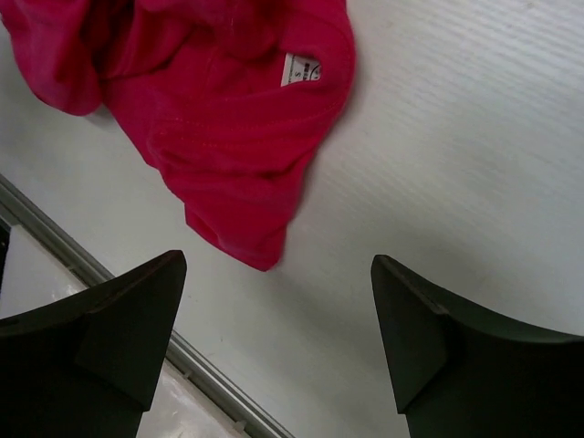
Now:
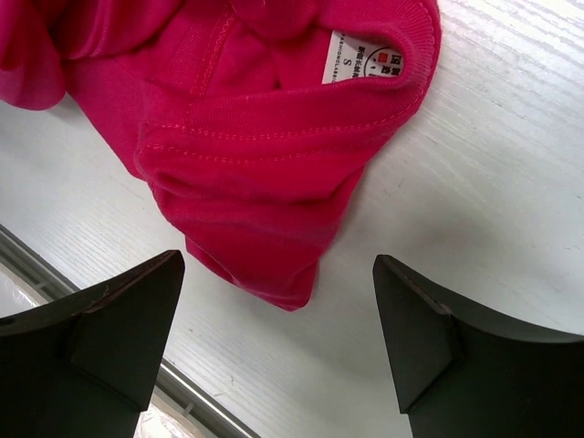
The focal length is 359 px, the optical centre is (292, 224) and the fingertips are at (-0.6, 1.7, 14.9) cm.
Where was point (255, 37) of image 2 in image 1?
[235, 59]
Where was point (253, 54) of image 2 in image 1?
[233, 71]
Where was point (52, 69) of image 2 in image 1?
[91, 84]
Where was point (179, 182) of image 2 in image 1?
[177, 158]
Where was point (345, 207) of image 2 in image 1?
[300, 181]
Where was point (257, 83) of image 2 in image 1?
[236, 91]
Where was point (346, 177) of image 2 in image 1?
[298, 157]
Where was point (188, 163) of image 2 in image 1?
[184, 145]
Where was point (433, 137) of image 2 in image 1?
[363, 129]
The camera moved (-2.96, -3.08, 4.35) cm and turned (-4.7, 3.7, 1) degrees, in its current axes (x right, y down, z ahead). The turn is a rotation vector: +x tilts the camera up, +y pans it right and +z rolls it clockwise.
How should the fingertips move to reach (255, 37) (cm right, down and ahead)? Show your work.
In image 1: (235, 59)
Lens distortion: small
Corrected for the turn = (235, 59) rotated by (4.7, -3.7, -1) degrees = (205, 21)
Parallax in x = 205 - 255 = -50 px
Pixels from centre = 205 - 292 = -87 px
Depth = (focal length * move right - pixels from centre * move ahead) / parallax = (359 * (-2.96) - (-87) * 4.35) / (-50) = (-1062.64 - (-378.45)) / (-50) = -684.19 / (-50) = 13.7 cm
Right of the camera = (x - centre x) * depth / focal length = (255 - 292) * 13.7 / 359 = -1.4 cm
Down from the camera = (y - centre y) * depth / focal length = (37 - 224) * 13.7 / 359 = -7.1 cm
From the fingertips = (right, down, depth) - fingertips = (-1.4, -7.1, 13.7) - (-0.6, 1.7, 14.9) = (-0.8, -8.8, -1.2) cm
Would the fingertips close on that exact spot? no
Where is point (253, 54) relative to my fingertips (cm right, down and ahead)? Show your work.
In image 1: (233, 71)
Lens distortion: small
Corrected for the turn = (233, 71) rotated by (4.7, -3.7, -1) degrees = (203, 34)
Parallax in x = 203 - 253 = -50 px
Pixels from centre = 203 - 292 = -89 px
Depth = (focal length * move right - pixels from centre * move ahead) / parallax = (359 * (-2.96) - (-89) * 4.35) / (-50) = (-1062.64 - (-387.15)) / (-50) = -675.49 / (-50) = 13.5 cm
Right of the camera = (x - centre x) * depth / focal length = (253 - 292) * 13.5 / 359 = -1.5 cm
Down from the camera = (y - centre y) * depth / focal length = (54 - 224) * 13.5 / 359 = -6.4 cm
From the fingertips = (right, down, depth) - fingertips = (-1.5, -6.4, 13.5) - (-0.6, 1.7, 14.9) = (-0.9, -8.1, -1.4) cm
Would the fingertips close on that exact spot? no
